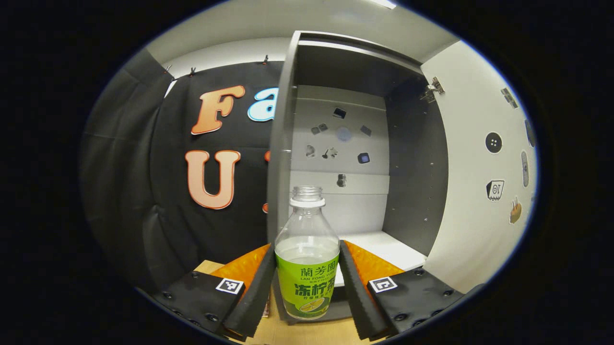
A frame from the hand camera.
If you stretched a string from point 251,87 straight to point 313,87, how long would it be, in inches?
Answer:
16.3
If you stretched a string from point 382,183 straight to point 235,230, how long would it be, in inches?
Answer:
27.4
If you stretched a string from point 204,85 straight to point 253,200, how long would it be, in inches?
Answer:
34.5
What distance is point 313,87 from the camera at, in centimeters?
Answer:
50.9
